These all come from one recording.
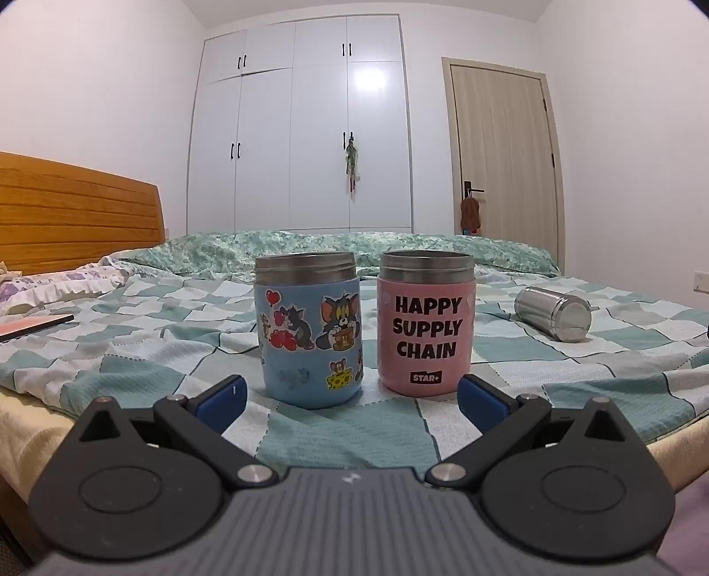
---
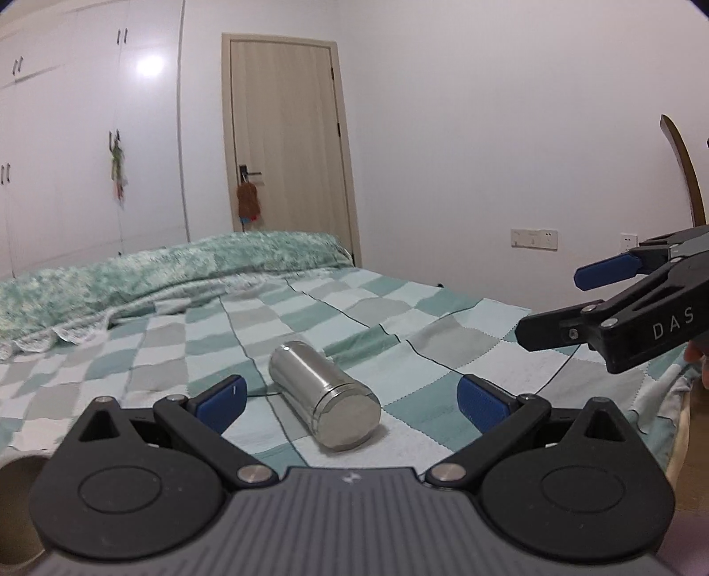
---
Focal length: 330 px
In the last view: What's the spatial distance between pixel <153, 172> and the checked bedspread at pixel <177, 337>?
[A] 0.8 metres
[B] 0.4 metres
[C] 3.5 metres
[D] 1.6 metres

[D]

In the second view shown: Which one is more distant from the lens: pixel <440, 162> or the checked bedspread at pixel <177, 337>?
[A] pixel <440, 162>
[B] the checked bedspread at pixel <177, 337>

[A]

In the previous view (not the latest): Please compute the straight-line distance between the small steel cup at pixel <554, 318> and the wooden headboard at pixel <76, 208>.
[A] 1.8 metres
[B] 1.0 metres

[A]

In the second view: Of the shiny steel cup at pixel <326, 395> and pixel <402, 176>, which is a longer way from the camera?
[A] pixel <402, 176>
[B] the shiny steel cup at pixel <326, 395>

[A]

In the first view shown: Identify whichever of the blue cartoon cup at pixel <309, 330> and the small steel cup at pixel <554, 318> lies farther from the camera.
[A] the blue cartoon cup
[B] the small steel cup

[B]

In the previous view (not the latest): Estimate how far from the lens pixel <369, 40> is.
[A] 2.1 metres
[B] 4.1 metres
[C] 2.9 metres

[A]

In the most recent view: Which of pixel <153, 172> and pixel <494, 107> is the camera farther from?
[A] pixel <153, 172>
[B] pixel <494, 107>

[A]

